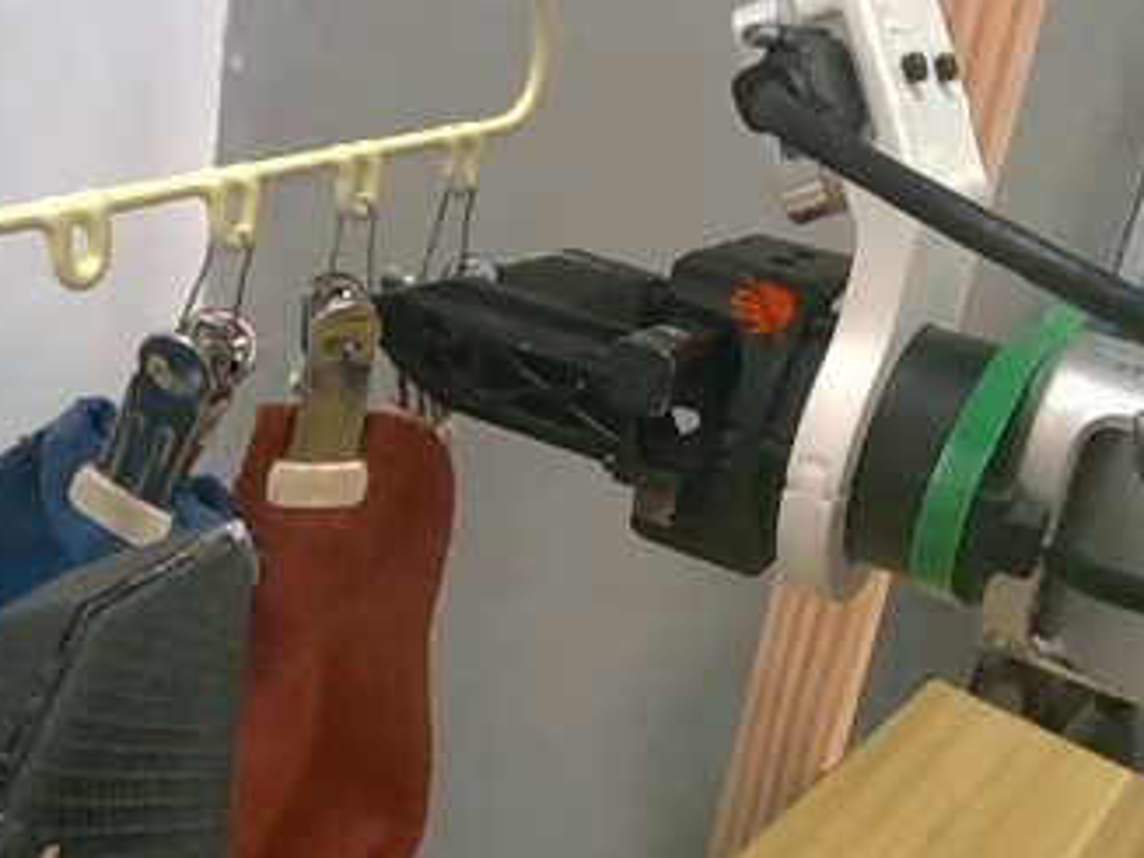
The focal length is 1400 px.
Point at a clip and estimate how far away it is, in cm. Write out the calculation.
Location: (323, 471)
Endpoints: (314, 506), (336, 276)
Size in the image = √((336 - 314)² + (506 - 276)²) = 231 px
Physical size ≈ 4.6 cm
Depth = focal length × physical size / size in the image = 1400 × 4.6 / 231 = 27.9 cm
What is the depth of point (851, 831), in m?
0.530
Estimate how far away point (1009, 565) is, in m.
0.240
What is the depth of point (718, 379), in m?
0.260
